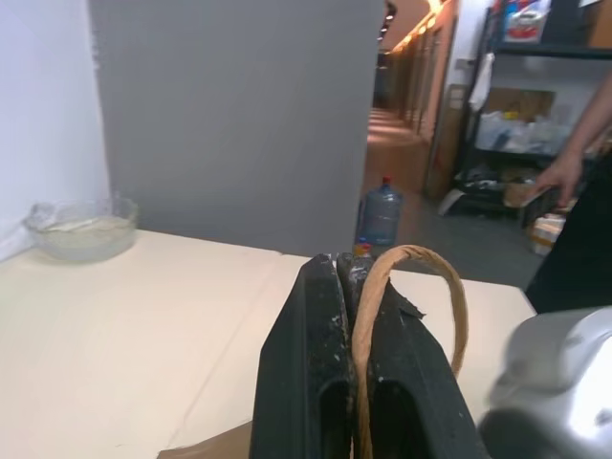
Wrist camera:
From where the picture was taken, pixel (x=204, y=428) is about 32.5 cm away.
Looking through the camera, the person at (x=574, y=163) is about 83.9 cm away.
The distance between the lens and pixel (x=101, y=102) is 70.8 cm.
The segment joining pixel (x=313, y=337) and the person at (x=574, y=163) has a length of 99.7 cm.
